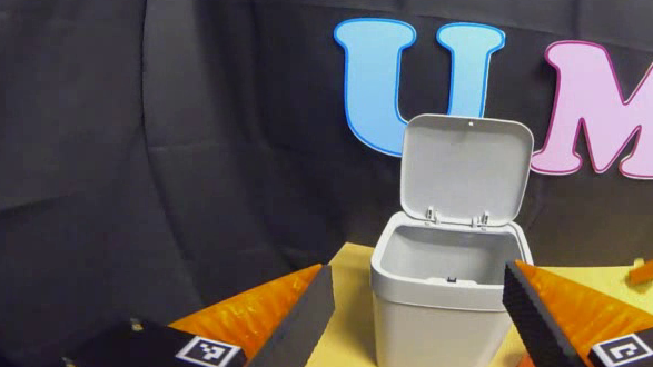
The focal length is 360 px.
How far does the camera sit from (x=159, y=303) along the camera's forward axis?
0.914 metres

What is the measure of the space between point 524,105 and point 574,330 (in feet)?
2.098

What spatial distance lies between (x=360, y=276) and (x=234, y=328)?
2.591 ft

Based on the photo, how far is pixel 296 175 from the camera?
89.5cm

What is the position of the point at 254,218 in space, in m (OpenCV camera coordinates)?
(-0.209, 0.118, 1.011)

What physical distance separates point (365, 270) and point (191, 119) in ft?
1.945

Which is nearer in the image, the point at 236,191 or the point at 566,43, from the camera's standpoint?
the point at 566,43

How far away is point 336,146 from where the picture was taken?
2.629ft

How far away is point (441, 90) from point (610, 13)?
1.288ft

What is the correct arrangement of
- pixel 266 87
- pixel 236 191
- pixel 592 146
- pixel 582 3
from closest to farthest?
pixel 582 3 < pixel 592 146 < pixel 266 87 < pixel 236 191

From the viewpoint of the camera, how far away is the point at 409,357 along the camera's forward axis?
1.643ft

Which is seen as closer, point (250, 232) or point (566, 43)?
point (566, 43)

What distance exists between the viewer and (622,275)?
668mm

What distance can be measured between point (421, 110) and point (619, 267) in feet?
2.391

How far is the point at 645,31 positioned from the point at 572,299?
69.9 cm

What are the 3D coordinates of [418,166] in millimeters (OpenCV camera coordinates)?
(144, -29, 547)

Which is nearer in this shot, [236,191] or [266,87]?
[266,87]

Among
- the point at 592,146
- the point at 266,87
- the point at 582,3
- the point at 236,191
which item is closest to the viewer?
the point at 582,3

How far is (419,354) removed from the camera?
0.489 m

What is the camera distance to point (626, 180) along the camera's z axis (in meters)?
0.574

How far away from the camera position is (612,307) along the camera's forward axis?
86 mm

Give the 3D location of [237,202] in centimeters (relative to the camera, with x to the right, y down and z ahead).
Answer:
(-24.7, 6.8, 97.1)

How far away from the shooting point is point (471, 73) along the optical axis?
60.8cm
